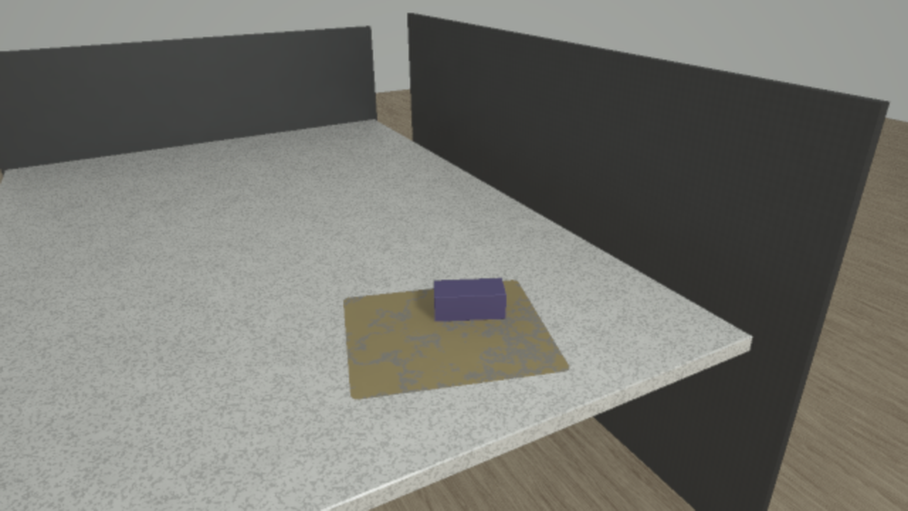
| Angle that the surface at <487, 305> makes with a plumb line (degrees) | 0 |
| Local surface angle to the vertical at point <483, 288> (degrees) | 89 |
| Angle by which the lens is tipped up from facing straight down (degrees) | 64 |
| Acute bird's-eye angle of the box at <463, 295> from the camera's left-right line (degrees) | 3 |
